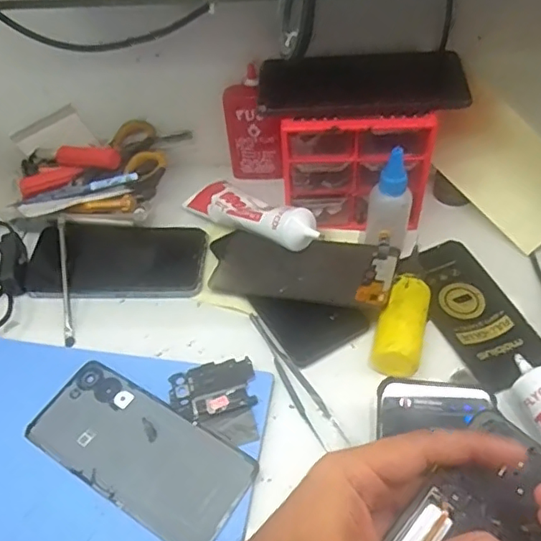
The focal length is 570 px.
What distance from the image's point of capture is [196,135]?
577 mm

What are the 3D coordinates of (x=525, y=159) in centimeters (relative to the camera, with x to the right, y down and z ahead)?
(21.8, -9.5, 48.6)

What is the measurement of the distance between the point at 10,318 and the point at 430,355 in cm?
34.5

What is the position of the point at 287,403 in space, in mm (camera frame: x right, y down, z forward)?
(13, 99, 425)

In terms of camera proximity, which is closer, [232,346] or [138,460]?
[138,460]

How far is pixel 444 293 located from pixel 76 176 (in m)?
0.362

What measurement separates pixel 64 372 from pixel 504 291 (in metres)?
0.365

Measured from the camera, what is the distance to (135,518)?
14.53 inches

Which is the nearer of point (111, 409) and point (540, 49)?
point (111, 409)

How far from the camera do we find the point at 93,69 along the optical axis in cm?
52.2

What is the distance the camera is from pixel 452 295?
484mm

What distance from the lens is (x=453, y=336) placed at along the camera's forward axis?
0.456m

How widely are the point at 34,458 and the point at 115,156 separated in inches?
10.83

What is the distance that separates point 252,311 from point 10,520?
0.226 m

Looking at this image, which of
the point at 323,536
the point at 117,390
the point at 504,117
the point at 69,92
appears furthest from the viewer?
the point at 69,92

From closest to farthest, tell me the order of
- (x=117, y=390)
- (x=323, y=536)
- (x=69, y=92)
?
(x=323, y=536), (x=117, y=390), (x=69, y=92)

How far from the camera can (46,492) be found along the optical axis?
382 millimetres

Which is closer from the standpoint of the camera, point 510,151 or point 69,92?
point 510,151

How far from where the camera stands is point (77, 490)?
0.382 metres

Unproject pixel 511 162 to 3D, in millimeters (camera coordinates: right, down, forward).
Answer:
(211, -95, 499)

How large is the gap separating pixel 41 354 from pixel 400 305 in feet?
0.934

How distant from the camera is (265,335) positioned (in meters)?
0.461

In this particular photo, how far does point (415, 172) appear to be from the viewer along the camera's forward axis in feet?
1.597
